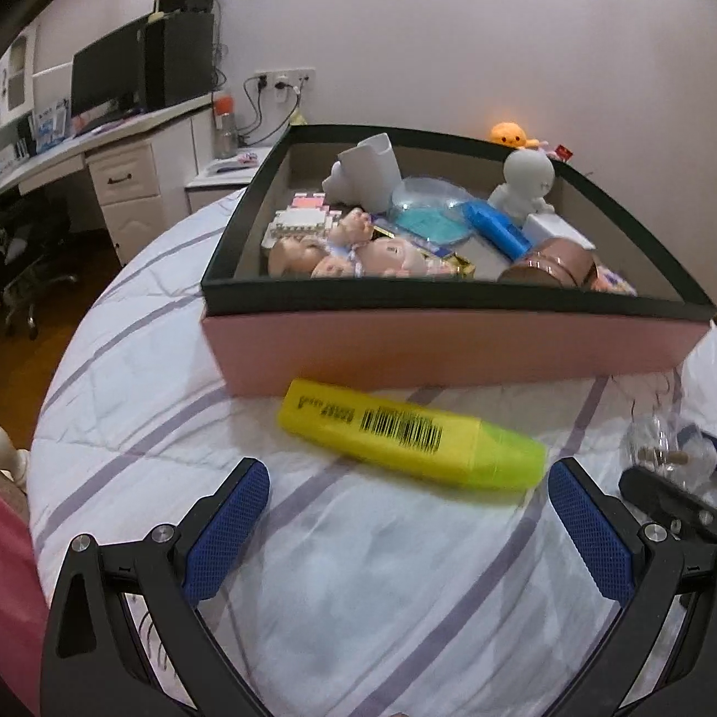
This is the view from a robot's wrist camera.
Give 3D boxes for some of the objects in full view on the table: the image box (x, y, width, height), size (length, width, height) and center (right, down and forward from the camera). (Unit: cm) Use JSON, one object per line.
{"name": "yellow highlighter", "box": [278, 379, 268, 112], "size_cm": [9.9, 2.2, 1.5], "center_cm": [1.9, 3.0, 11.8]}

